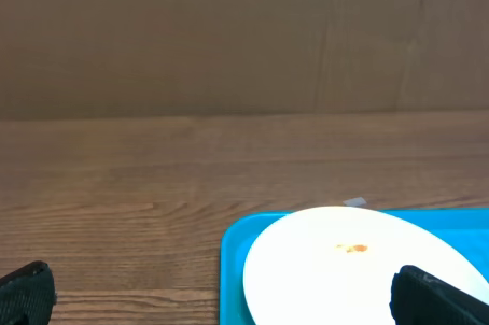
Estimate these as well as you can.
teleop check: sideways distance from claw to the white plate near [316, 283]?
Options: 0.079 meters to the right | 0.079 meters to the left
0.079 meters to the right

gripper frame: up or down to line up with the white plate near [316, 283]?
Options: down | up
down

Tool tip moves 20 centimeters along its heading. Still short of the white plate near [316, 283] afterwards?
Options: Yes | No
No

